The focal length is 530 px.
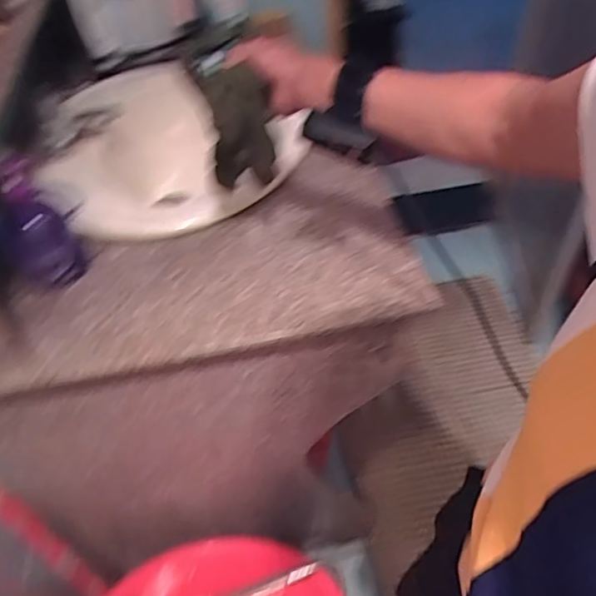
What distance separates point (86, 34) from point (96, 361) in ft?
2.67

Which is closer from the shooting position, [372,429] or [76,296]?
[76,296]

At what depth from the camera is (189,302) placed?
25.69 inches

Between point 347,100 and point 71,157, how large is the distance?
0.55 meters

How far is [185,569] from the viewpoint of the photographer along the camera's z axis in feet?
2.75

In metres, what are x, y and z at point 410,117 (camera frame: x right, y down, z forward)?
(0.104, -0.167, 0.489)

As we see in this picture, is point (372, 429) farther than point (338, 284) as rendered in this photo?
Yes

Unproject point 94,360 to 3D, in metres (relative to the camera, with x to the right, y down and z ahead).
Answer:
(-0.229, 0.070, 0.595)

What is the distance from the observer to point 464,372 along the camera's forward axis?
1.47m

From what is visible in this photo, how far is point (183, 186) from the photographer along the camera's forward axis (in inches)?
40.69

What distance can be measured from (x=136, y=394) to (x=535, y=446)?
52.3 cm

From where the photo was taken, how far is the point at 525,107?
1.302ft

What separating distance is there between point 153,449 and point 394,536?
66.6 centimetres

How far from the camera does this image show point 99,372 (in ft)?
1.95

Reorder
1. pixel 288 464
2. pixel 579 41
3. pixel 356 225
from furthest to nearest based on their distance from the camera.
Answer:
pixel 579 41 → pixel 288 464 → pixel 356 225

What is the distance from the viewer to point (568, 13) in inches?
49.39

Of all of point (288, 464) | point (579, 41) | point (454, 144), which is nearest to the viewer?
point (454, 144)

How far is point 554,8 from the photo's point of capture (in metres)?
1.27

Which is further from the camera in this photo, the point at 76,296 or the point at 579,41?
the point at 579,41

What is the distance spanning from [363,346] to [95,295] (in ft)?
1.14

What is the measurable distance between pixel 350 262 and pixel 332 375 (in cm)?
15.7

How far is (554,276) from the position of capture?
134.2 cm

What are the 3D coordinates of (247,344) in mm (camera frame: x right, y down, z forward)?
(-58, 53, 610)
